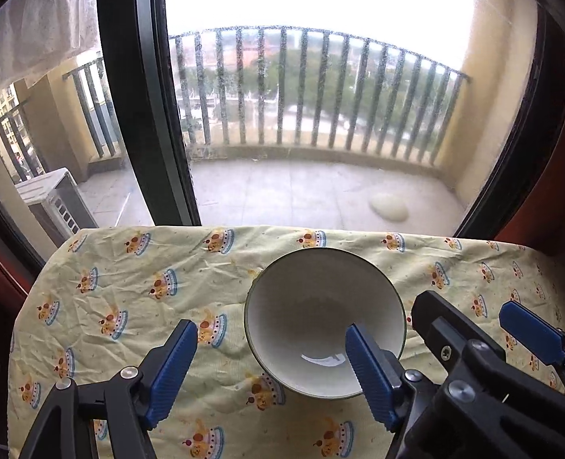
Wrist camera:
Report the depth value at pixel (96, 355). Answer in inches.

Close to 7.3 in.

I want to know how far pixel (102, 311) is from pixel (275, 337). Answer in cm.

Around 20.8 cm, point to point.

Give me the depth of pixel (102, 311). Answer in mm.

Pixel (102, 311) sits about 221 mm away.

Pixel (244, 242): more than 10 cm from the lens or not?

yes

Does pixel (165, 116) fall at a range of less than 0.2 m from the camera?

no

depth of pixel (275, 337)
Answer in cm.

The camera is 18.8 cm from pixel (275, 337).

